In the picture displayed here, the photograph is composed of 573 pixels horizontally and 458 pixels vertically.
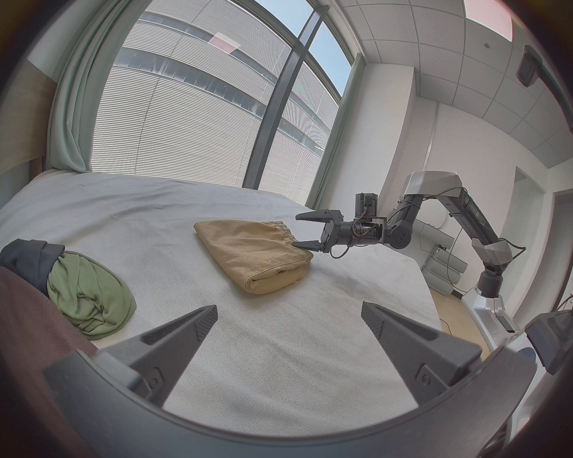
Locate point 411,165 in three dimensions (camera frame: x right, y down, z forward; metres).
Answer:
(1.992, -1.028, 1.940)

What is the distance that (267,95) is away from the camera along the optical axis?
45.69 inches

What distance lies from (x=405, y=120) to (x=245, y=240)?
2.493 meters

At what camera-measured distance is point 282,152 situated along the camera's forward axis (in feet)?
5.045

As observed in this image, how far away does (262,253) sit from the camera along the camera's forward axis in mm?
305

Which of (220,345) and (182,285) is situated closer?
(220,345)

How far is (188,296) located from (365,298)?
0.372 meters

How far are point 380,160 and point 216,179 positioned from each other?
1905 millimetres

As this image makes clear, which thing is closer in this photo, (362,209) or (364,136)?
(362,209)

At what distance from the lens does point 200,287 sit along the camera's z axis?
0.710 feet

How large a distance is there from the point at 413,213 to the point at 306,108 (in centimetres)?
176.4

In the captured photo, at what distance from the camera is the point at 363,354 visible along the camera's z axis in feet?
0.615

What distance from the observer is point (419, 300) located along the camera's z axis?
15.52 inches

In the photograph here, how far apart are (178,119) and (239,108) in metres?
0.522

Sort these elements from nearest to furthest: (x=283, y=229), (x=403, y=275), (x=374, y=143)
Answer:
(x=283, y=229)
(x=403, y=275)
(x=374, y=143)

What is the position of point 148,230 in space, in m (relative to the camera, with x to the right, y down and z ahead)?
(-0.313, 0.004, 0.280)

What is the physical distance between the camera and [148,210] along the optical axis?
35.6 cm

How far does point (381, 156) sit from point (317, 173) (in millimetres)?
873

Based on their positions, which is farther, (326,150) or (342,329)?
(326,150)

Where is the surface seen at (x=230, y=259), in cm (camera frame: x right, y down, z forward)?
(-9.9, 5.4, 26.4)

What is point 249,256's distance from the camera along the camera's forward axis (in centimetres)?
28.1

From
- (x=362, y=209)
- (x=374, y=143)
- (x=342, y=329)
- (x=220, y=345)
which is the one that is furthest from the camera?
(x=374, y=143)

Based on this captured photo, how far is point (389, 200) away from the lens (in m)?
2.179
